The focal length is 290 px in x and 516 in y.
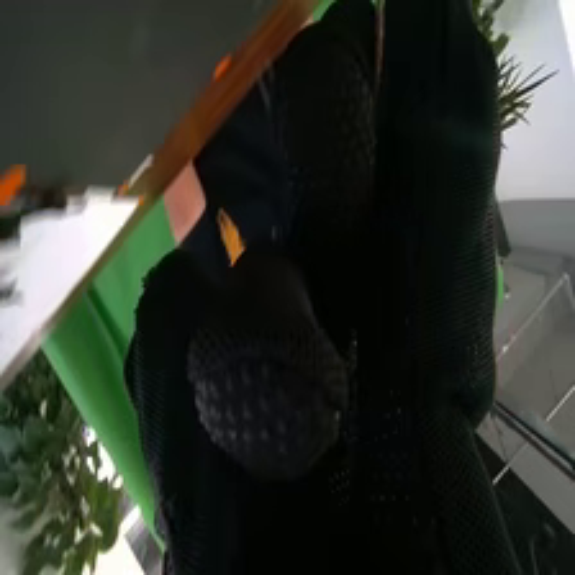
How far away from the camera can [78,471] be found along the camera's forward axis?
2.640 metres

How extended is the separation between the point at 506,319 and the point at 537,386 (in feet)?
1.750

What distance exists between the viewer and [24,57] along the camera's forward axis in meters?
0.114

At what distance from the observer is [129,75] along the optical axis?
0.170m

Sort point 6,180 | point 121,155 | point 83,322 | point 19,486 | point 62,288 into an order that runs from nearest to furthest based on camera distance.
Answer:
point 6,180 < point 121,155 < point 62,288 < point 83,322 < point 19,486

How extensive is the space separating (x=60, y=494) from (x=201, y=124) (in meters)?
3.133

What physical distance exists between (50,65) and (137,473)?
143.8cm

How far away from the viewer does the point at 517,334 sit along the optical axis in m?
3.136

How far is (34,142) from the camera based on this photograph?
146mm

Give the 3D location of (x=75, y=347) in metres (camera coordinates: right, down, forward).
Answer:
(-0.897, 0.146, 1.202)

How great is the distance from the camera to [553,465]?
98.13 inches

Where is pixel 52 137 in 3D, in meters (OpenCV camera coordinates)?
(-0.127, -0.045, 0.153)

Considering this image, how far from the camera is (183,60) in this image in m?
0.207

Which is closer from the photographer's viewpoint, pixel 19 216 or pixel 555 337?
pixel 19 216

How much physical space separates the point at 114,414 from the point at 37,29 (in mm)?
1393

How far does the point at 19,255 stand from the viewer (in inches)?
8.06

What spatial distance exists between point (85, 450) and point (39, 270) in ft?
10.275

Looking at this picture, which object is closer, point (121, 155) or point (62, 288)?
point (121, 155)

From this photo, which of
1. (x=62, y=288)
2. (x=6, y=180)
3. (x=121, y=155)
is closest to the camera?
(x=6, y=180)

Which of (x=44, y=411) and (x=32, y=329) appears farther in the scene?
(x=44, y=411)

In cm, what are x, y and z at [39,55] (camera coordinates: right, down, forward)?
(-10.3, -5.3, 11.8)

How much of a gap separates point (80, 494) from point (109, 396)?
194.4 cm

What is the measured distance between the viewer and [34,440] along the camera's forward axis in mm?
2378
